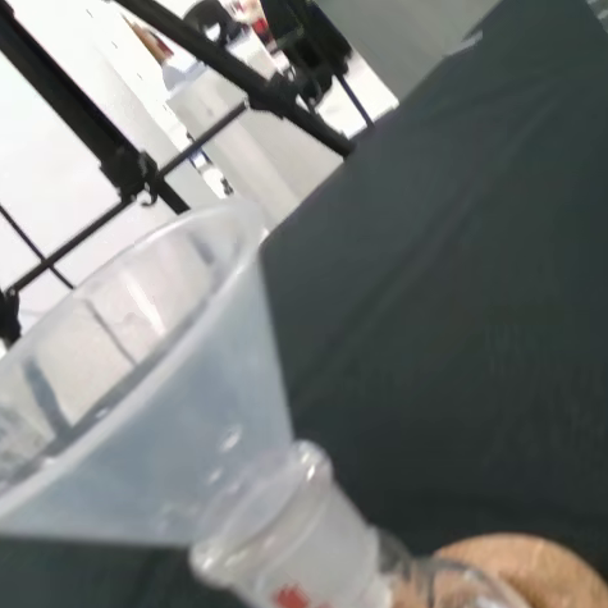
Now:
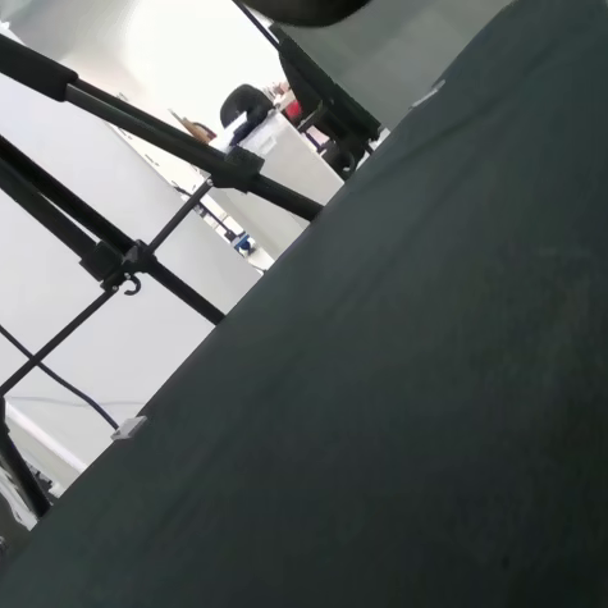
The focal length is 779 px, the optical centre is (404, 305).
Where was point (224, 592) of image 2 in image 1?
[375, 485]
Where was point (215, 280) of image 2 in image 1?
hidden
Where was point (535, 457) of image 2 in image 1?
out of view
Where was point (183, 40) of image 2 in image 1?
out of view
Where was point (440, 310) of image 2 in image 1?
[557, 260]
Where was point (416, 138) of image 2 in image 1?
[465, 88]
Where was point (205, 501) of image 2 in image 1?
[314, 409]
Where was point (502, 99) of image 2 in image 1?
[569, 63]
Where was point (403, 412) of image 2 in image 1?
[542, 347]
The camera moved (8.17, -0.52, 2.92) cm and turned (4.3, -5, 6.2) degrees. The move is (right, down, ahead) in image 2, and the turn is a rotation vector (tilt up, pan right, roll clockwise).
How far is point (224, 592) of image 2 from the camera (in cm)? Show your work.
Match in image 1: (375, 485)
Lens distortion: small
Corrected for the turn = (375, 485) rotated by (-4.3, 5, -6.2) degrees = (466, 546)
Parallax in x = 466 - 224 = 242 px
Pixels from centre = 466 - 404 = 62 px
Depth = (focal length * move right - pixels from centre * move ahead) / parallax = (779 * 8.17 - 62 * 2.92) / 242 = (6364.43 - 181.04) / 242 = 6183.39 / 242 = 25.6 cm
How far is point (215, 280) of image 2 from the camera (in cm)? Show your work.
Match in image 1: hidden, so can't triangulate
Estimated depth ≈ 254.6 cm
